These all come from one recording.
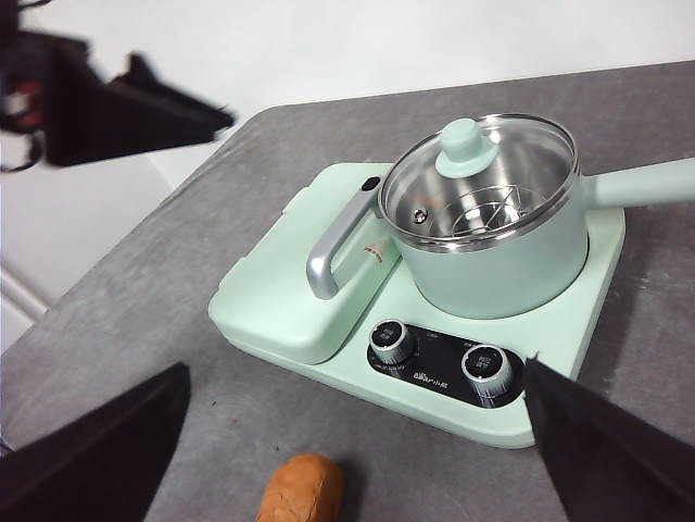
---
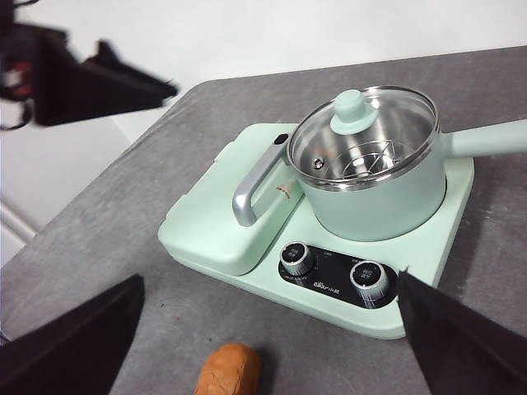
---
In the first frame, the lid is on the right.
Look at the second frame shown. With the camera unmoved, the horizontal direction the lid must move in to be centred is left.
